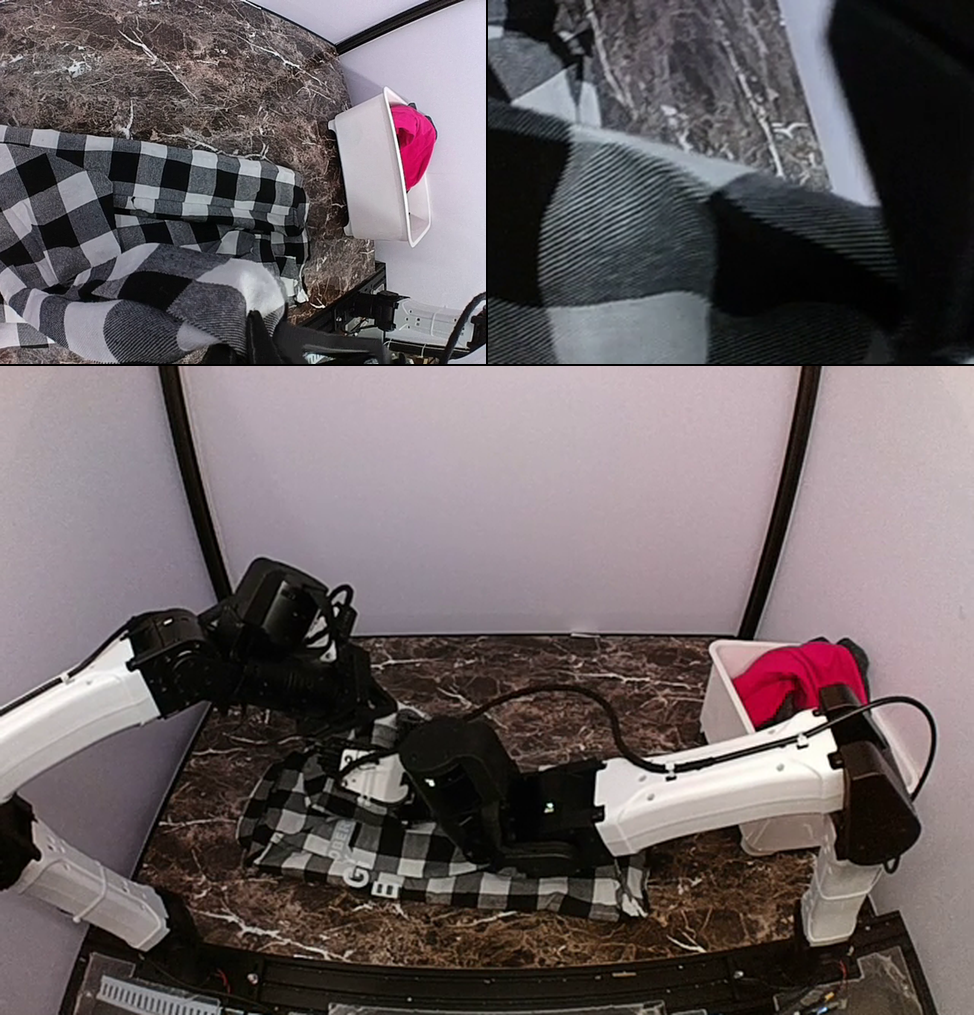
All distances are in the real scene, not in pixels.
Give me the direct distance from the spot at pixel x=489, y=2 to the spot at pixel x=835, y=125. approximately 43.4 centimeters
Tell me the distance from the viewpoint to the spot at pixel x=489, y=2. approximately 34.1 centimeters
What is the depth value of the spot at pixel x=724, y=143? approximately 52.3 centimeters
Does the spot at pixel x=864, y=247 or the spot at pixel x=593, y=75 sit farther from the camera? the spot at pixel x=593, y=75
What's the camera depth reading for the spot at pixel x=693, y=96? approximately 50.5 centimeters
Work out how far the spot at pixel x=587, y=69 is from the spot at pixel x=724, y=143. approximately 15.4 centimeters
